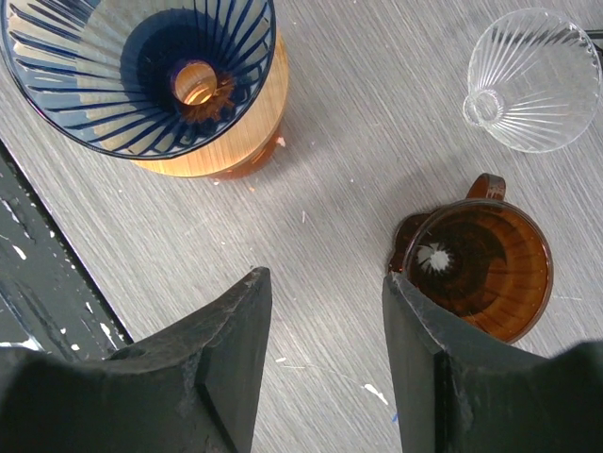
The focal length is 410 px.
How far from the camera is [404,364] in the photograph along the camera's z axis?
4.08 inches

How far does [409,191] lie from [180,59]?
209 millimetres

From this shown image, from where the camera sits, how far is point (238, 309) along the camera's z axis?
10.4cm

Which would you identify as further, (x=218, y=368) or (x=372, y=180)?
(x=372, y=180)

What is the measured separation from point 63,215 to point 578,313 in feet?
1.491

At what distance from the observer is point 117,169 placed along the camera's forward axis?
346 mm

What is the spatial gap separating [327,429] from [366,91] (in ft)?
0.967

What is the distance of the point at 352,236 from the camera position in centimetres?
34.7

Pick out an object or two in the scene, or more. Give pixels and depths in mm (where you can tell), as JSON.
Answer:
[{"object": "clear fluted glass dripper", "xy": [534, 79]}, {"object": "blue ribbed glass dripper", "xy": [132, 66]}, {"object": "pale wooden collar", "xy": [223, 152], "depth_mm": 205}, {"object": "small handle", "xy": [487, 187], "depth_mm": 276}]

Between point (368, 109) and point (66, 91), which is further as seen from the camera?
point (368, 109)

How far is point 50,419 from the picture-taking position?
41mm

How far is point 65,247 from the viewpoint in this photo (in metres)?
0.348

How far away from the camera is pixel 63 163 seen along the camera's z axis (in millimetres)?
345

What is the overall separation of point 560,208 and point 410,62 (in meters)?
0.184

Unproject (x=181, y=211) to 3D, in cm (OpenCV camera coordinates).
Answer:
(-9.8, -1.2, 34.6)

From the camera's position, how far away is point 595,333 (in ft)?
1.146

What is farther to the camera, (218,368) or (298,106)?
(298,106)

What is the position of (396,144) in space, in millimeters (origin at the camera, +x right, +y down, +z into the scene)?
(81, -69, 343)
